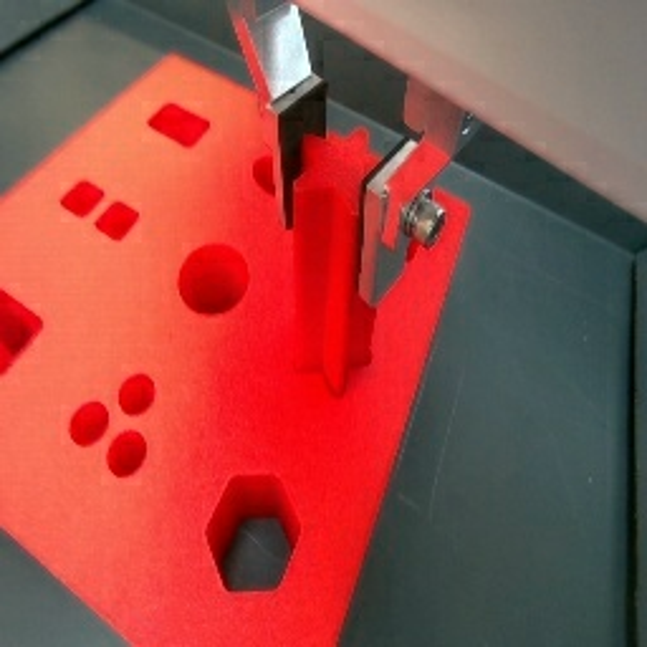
(1) So how far is the point at column 29, row 132 from the point at column 165, row 375, in centimeters? Round it. Just the number.
Solution: 24
(2) So how far is the point at column 296, row 456 from the point at column 539, row 211, in centimeters? Round it. Just the number.
Solution: 28
(3) So how far is the point at column 557, row 185 from the point at column 511, row 481, in centimeters? Round it. Just the number.
Solution: 19
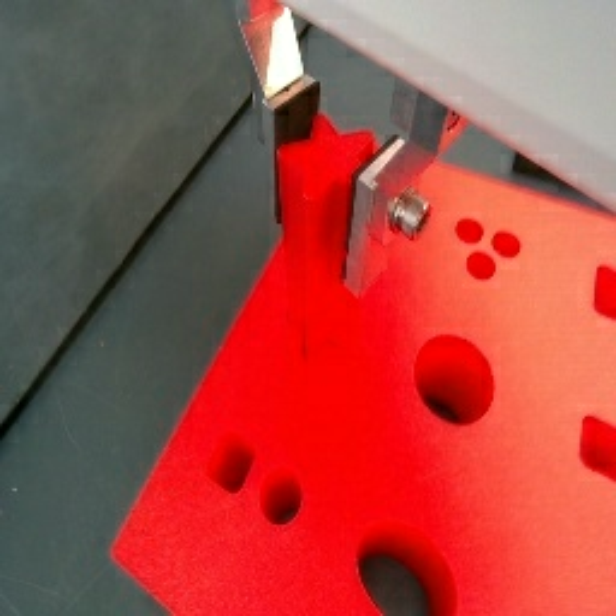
(4) So how far is the point at column 475, row 157 from the point at column 378, row 90, in centimeters? Round it. Just the number.
Solution: 11
(5) So how far is the point at column 513, row 410 from the point at column 439, row 429, in centimeters? Round it. Just the number.
Solution: 3
(6) So how far is the point at column 164, row 540 from the point at column 184, row 357, in centimeters? Round it. Just the number.
Solution: 11
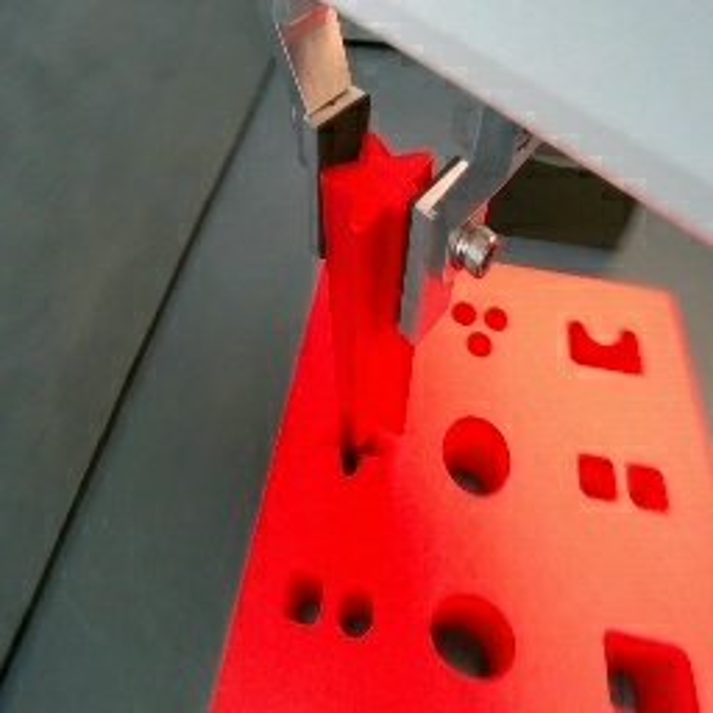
(7) So how far is the point at column 408, row 73 from the point at column 207, row 630, in centimeters? Round it. Just the number.
Solution: 47
(8) So how far is the point at column 87, row 441 from the point at column 307, row 29, in centimeters? Round it. Just the number.
Solution: 26
(9) So how far is the point at column 76, row 460 from the point at column 43, row 176, in centimeters? Round it. Just the number.
Solution: 15
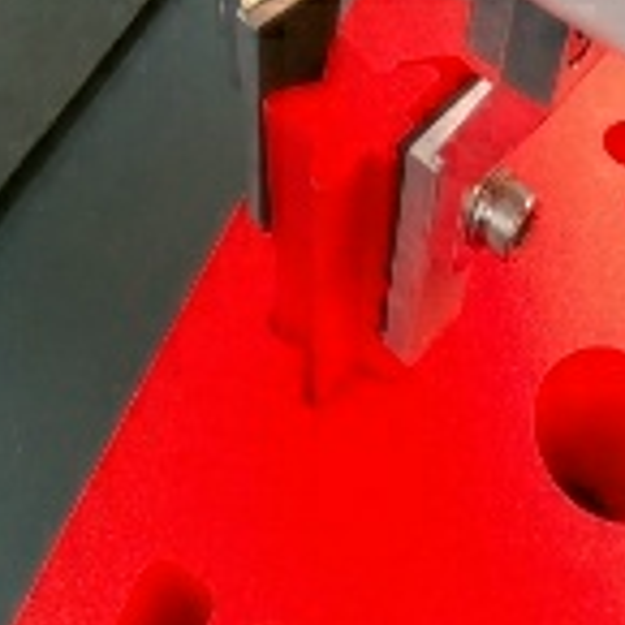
(10) So how far is the point at column 588, row 545 from the point at column 334, row 226, in centimeters? Round it. Just the number.
Solution: 7
(11) So how far is the point at column 394, row 463 from the point at column 213, row 209, in centimeters? Round it. Just the number.
Solution: 14
(12) So how far is the point at column 403, row 243 from the point at column 303, row 144, in centimeters? Round it. Just the number.
Solution: 2
